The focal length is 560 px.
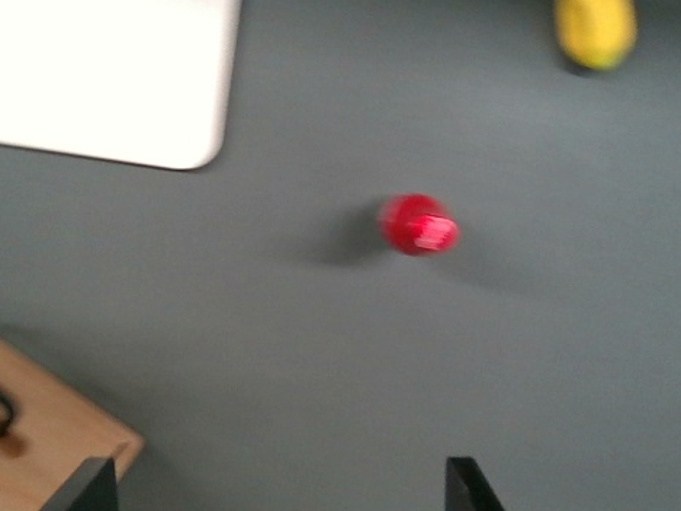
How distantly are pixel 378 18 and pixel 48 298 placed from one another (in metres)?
0.440

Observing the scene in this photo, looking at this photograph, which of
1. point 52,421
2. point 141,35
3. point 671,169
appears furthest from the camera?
point 671,169

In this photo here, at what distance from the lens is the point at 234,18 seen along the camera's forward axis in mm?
548

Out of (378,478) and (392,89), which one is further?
(378,478)

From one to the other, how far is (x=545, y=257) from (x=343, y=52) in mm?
291

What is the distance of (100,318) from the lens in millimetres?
572

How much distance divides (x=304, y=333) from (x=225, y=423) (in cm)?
13.1

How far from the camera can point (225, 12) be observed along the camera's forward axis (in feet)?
1.792

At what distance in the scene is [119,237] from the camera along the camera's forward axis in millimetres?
565

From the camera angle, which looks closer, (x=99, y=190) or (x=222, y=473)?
(x=99, y=190)

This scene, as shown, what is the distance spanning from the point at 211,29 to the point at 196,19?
1.7 cm

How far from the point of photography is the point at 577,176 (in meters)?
0.578

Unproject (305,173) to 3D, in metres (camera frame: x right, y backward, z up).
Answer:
(-0.036, -0.567, 0.082)

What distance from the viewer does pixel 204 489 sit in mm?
597

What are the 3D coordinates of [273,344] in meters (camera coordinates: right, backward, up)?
(-0.071, -0.583, -0.094)

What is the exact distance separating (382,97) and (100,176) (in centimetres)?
29.4

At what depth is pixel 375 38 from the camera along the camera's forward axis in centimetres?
55.6

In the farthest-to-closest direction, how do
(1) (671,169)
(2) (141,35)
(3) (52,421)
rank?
(1) (671,169)
(2) (141,35)
(3) (52,421)

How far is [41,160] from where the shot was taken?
55.2cm

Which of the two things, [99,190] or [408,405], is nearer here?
[99,190]

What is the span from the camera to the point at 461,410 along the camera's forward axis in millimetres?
601

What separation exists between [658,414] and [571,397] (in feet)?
0.322

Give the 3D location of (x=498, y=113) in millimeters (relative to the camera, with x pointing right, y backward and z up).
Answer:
(156, -568, 140)
